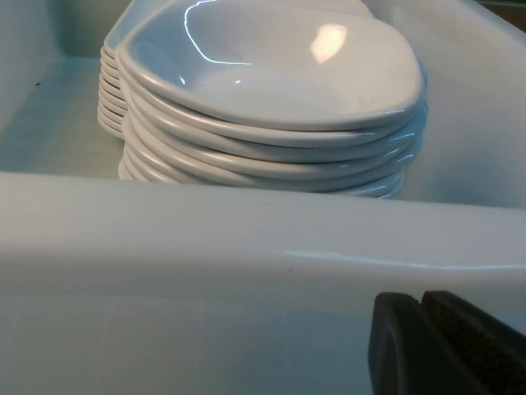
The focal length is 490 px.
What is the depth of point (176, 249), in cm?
12.8
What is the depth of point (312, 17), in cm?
25.1
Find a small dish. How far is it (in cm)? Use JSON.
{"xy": [350, 86], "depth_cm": 23.5}
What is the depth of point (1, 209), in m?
0.132
